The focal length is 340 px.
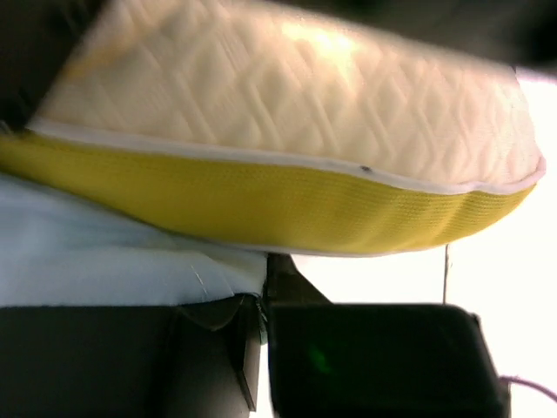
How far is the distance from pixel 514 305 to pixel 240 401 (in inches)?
18.48

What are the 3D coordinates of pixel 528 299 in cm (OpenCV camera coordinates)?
(33.0, 11.4, 44.7)

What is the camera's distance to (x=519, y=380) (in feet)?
1.394

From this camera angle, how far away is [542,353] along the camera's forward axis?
0.454 metres

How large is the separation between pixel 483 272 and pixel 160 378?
450 millimetres

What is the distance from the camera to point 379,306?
3.4 cm

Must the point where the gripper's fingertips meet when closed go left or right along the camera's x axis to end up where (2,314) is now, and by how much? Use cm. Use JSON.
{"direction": "left", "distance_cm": 2.2}

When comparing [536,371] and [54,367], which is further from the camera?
[536,371]

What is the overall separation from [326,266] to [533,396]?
1.208 feet

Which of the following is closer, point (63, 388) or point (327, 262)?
point (63, 388)

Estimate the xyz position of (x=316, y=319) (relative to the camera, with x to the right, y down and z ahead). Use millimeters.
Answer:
(3, 10, 33)

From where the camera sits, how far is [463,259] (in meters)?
0.390

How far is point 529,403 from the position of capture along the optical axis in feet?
1.416

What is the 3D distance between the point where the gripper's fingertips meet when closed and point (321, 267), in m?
0.165

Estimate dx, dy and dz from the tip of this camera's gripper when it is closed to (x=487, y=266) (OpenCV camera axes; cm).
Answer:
(25.8, 4.7, 26.1)

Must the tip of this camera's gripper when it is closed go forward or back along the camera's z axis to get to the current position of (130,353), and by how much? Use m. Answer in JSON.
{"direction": "back", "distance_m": 0.116}

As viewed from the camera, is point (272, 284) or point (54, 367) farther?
point (272, 284)

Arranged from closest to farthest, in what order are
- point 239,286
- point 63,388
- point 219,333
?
point 63,388
point 219,333
point 239,286

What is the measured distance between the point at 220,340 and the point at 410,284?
1.096 ft

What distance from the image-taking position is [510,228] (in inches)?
17.23

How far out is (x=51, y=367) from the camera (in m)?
0.031

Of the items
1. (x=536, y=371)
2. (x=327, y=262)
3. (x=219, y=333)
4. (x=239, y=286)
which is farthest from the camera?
(x=536, y=371)

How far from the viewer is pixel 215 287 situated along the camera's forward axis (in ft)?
0.297

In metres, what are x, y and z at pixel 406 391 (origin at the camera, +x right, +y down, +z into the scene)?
(0.011, 0.015, 0.029)

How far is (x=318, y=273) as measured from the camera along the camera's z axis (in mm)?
304

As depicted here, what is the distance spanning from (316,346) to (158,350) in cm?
2.0

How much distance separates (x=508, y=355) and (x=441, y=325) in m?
0.499
